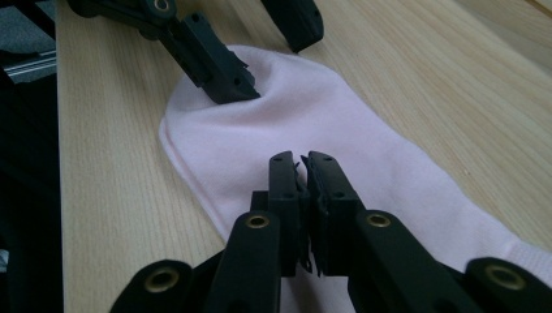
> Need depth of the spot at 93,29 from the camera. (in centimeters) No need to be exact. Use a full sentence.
The distance between the lens and the spot at 93,29 is 17 centimeters.
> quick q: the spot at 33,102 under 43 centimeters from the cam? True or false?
true
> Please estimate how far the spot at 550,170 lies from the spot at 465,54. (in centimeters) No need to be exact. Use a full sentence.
The distance separating the spot at 550,170 and the spot at 465,54 is roughly 7 centimeters.
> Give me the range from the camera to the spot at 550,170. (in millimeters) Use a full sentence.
Along the camera's viewing axis, the spot at 550,170 is 120 millimeters out.
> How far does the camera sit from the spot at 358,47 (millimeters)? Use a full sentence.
Relative to the camera, the spot at 358,47 sits at a depth of 160 millimeters.
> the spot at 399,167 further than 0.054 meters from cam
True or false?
true
